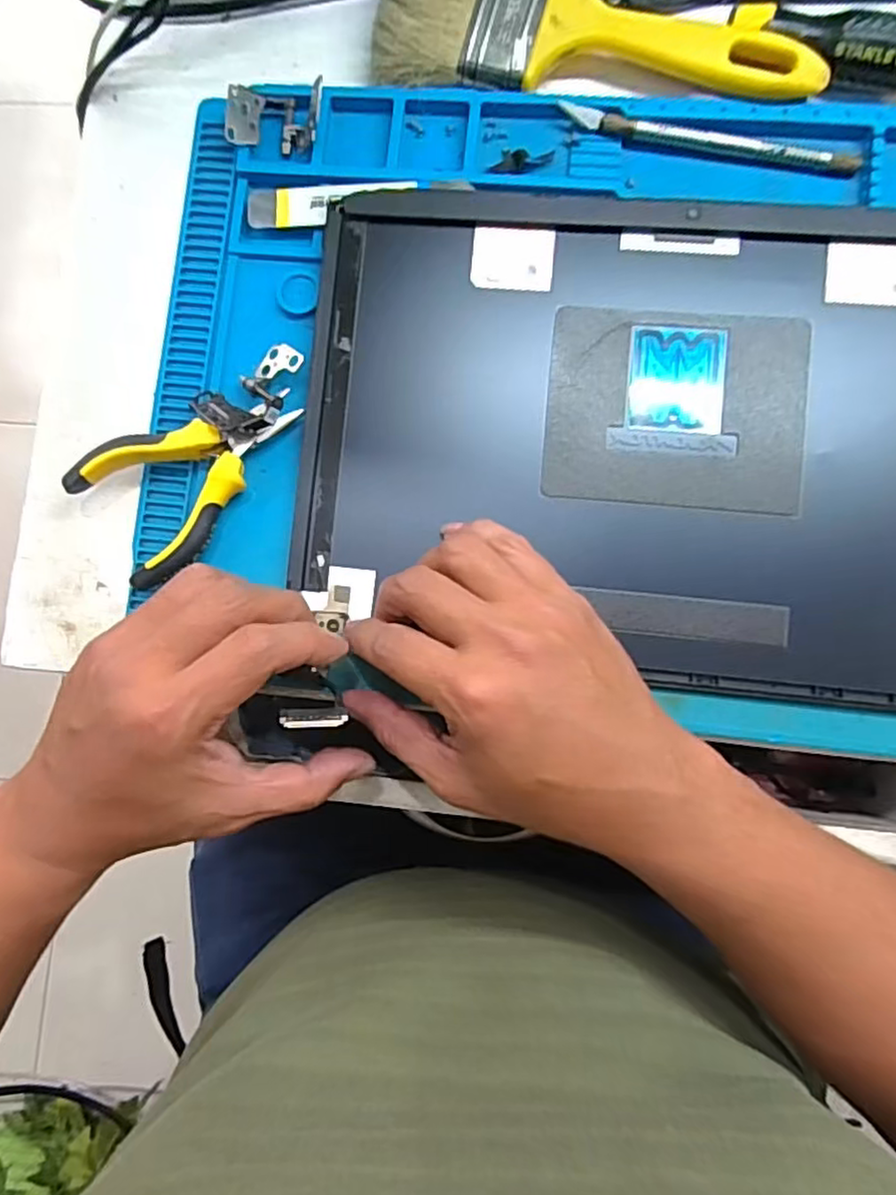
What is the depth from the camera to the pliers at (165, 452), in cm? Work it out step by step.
Edges: (62, 485), (299, 414)
Actual size parallel to the image plane ≈ 12.6 cm
Size in the image = √((299 − 62)² + (485 − 414)²) = 247 px
Focal length ≈ 670 px
Distance from the camera = focal length × actual size / size in the image = 670 × 12.6 / 247 = 34.2 cm
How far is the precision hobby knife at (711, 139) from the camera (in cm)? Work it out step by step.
Edges: (562, 114), (860, 170)
Actual size parallel to the image plane ≈ 15.5 cm
Size in the image = √((860 − 562)² + (170 − 114)²) = 303 px
Distance from the camera = focal length × actual size / size in the image = 670 × 15.5 / 303 = 34.3 cm
